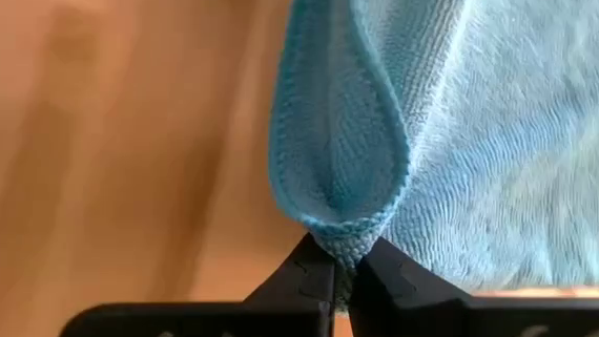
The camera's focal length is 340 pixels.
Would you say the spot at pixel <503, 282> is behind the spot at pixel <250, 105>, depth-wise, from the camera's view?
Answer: Yep
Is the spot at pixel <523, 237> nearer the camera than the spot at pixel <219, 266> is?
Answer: Nope
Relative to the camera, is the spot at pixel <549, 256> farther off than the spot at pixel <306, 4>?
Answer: Yep
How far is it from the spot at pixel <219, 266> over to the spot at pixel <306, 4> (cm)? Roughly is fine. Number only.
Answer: 9
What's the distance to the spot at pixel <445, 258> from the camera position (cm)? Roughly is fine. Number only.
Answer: 13
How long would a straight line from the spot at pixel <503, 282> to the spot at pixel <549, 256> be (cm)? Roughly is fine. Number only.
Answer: 3
